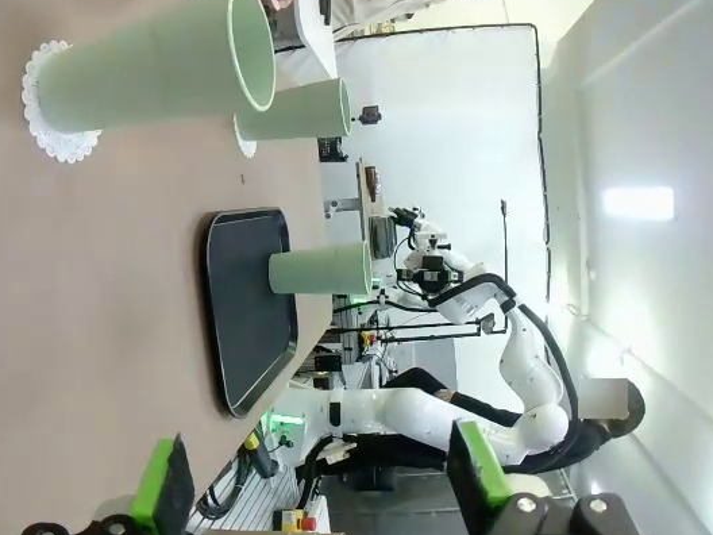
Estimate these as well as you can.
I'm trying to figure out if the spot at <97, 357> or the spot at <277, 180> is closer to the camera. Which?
The spot at <97, 357>
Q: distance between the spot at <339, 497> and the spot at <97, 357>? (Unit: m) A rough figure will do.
4.4 m
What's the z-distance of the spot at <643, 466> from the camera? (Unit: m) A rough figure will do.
2.7 m
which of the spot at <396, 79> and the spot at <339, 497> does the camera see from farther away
The spot at <339, 497>
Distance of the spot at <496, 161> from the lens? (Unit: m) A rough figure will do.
3.6 m
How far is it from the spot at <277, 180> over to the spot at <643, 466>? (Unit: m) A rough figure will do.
3.2 m
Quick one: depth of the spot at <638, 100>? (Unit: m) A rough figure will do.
2.7 m
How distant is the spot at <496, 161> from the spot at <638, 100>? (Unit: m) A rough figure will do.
1.2 m
